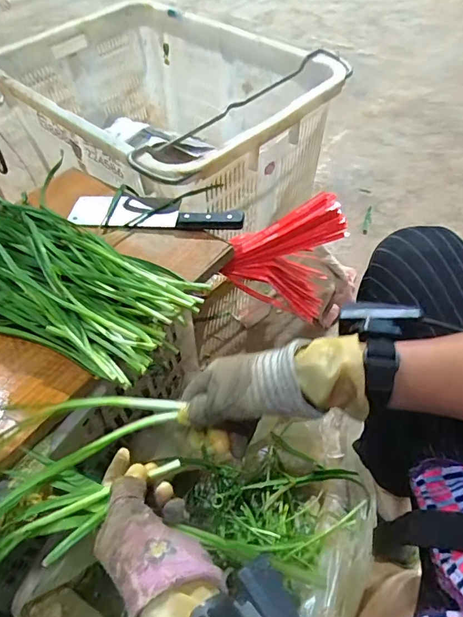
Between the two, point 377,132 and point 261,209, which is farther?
point 377,132

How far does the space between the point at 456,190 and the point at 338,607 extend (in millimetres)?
1013

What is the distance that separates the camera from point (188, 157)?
102.6cm

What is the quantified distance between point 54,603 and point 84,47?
121.8cm

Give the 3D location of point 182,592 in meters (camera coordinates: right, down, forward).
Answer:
(-0.033, 0.191, 0.281)

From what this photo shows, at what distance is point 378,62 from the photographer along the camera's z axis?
163.3cm

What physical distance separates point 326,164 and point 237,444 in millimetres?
1022

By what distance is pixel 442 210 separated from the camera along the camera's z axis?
1087 millimetres

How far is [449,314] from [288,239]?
30.6 centimetres

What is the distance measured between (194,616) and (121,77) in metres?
1.310

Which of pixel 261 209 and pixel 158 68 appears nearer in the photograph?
pixel 261 209

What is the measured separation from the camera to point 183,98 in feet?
4.077

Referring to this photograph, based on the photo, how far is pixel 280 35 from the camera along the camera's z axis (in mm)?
2056

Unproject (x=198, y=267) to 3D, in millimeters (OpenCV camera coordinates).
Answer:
(-44, -53, 574)

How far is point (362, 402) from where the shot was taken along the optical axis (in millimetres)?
343

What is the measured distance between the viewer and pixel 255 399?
0.350 metres

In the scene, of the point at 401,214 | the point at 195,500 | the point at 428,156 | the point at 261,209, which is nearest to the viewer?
the point at 195,500

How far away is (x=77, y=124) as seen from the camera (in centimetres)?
75.9

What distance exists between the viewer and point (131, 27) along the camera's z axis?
1.183 meters

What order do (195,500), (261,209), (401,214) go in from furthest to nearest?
1. (401,214)
2. (261,209)
3. (195,500)

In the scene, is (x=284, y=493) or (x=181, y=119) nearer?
(x=284, y=493)

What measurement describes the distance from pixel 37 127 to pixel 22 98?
0.126m

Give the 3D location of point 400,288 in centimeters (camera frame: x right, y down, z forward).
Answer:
(16.5, -1.9, 42.5)
